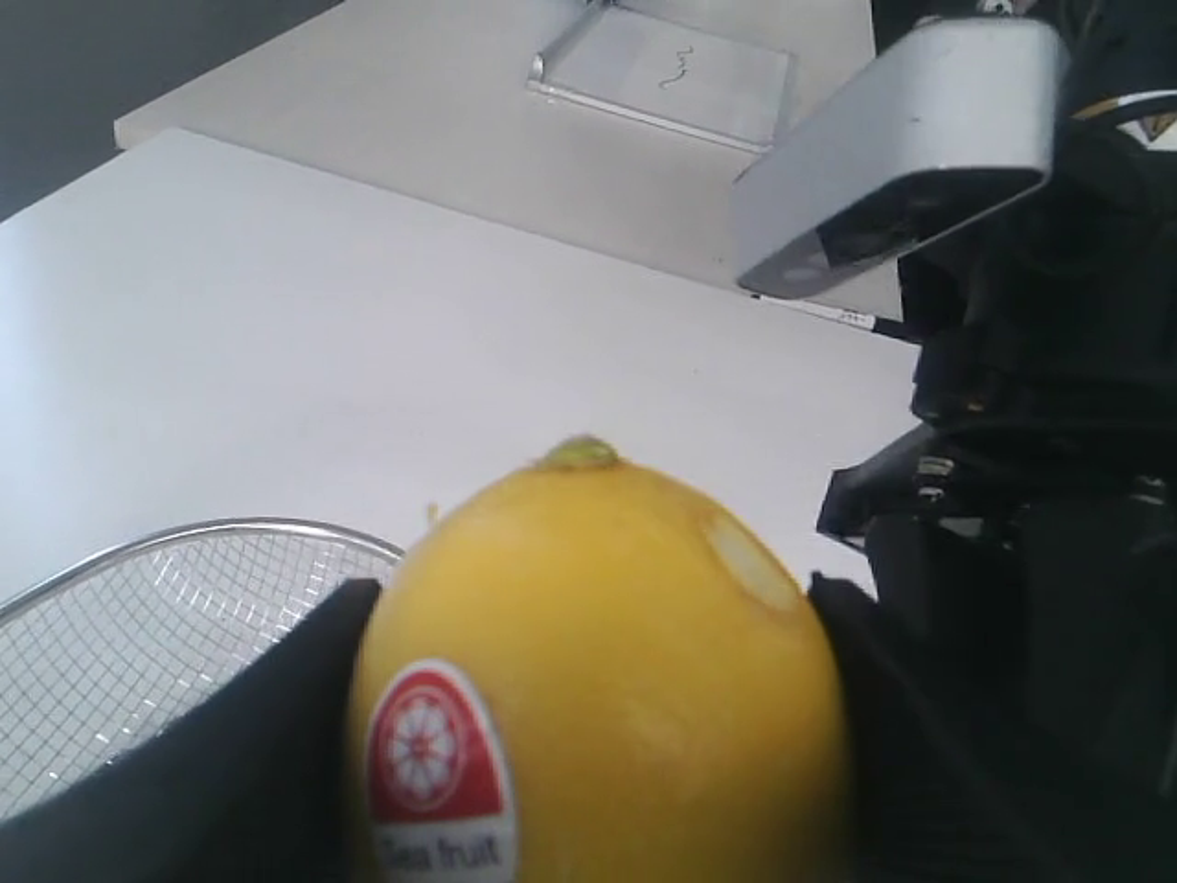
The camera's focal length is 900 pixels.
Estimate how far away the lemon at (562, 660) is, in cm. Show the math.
True size: about 5.0 cm
Edges: (357, 660), (832, 660)
Size in the image = 832 - 357 = 475 px
Distance from the camera = focal length * true size / size in the image = 900 * 5.0 / 475 = 9.5 cm
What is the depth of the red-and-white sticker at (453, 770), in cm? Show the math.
True size: about 1.4 cm
Edges: (366, 770), (506, 770)
Size in the image = 506 - 366 = 140 px
Distance from the camera = focal length * true size / size in the image = 900 * 1.4 / 140 = 9.0 cm
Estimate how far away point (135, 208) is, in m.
0.631
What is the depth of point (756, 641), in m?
0.092
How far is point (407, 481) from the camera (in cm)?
48.5
